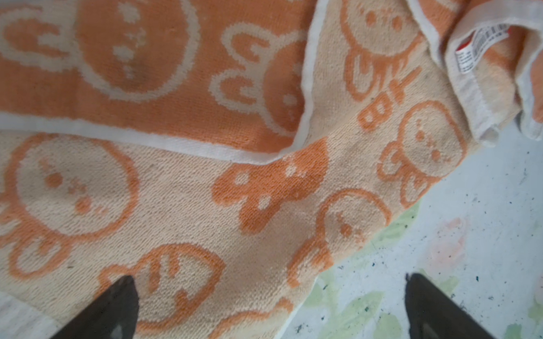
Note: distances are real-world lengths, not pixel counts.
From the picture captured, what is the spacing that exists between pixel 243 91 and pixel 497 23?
127mm

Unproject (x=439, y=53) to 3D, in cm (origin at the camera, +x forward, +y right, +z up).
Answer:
(15.2, 9.8, 6.4)

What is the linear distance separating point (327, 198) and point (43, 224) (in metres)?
0.14

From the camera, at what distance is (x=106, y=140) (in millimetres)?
121

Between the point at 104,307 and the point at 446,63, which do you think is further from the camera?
the point at 446,63

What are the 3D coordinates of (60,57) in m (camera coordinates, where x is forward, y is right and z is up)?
(0.101, -0.080, 0.040)

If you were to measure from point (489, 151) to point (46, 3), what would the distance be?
26.9 centimetres

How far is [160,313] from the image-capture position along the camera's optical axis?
146 millimetres

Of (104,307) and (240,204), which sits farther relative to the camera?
(240,204)

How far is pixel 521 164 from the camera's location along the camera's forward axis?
0.709 ft

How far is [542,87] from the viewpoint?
0.18m

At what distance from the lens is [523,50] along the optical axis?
14.6 centimetres

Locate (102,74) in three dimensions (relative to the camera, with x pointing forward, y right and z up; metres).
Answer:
(0.108, -0.068, 0.036)

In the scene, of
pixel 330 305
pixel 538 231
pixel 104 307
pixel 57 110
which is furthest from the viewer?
pixel 538 231

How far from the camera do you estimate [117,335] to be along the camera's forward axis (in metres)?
0.09

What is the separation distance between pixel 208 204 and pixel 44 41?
93 mm

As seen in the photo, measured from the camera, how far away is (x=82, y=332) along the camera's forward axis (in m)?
0.07

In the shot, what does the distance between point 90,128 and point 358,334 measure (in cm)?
21.1

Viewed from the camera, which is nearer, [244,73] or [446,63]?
[244,73]

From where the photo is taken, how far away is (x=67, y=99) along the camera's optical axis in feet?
0.35

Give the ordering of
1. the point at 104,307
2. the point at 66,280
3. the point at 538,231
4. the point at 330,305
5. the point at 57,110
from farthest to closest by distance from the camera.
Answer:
the point at 538,231 → the point at 330,305 → the point at 66,280 → the point at 57,110 → the point at 104,307

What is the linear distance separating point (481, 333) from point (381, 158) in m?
0.10

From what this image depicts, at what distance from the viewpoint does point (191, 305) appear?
146 mm
